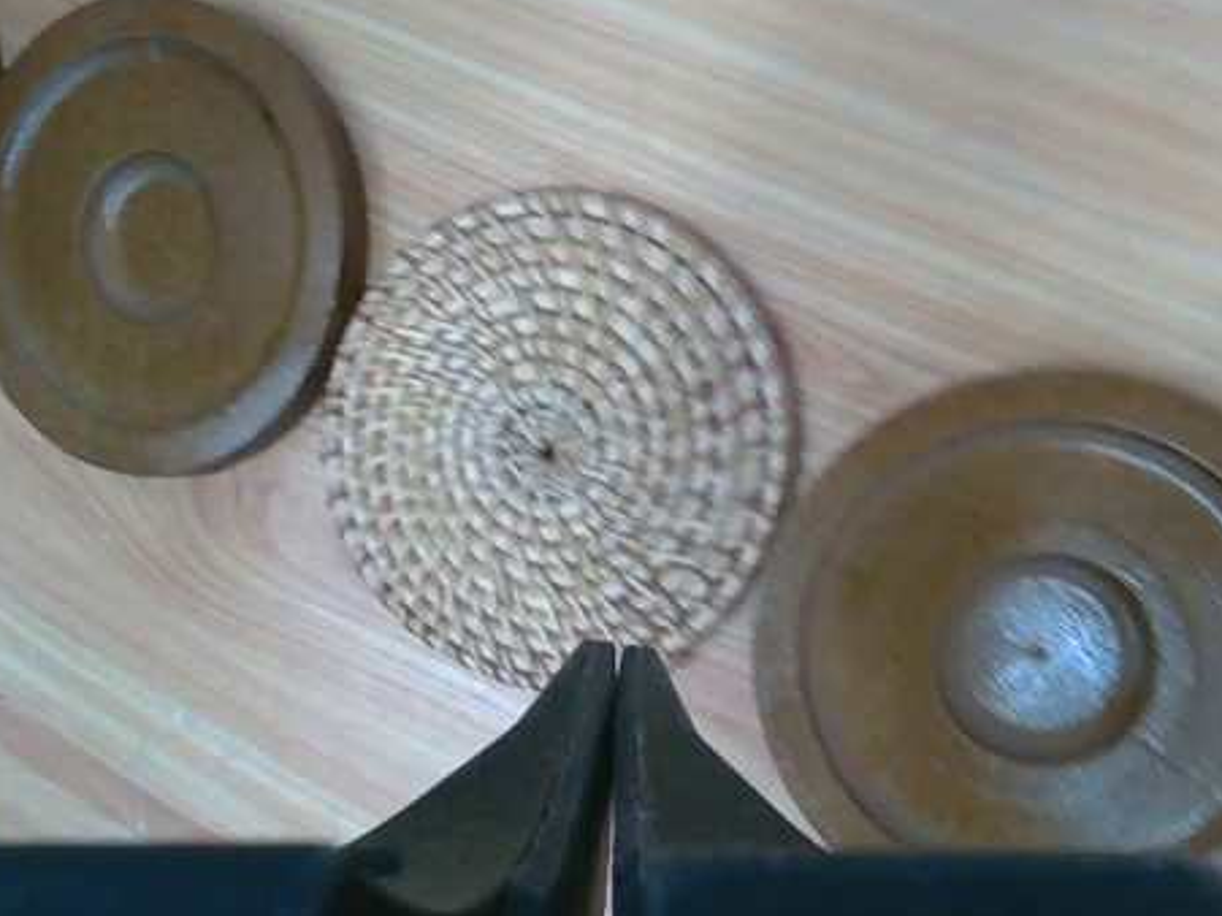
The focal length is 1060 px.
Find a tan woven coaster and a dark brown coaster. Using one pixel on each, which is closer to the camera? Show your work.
Tan woven coaster: at (564, 424), depth ≈ 22.4 cm
Dark brown coaster: at (1063, 619), depth ≈ 19.7 cm
Comparison: 19.7 < 22.4
Closer: dark brown coaster
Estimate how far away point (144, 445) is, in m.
0.249
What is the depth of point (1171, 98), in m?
0.190
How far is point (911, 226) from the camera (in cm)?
20.5
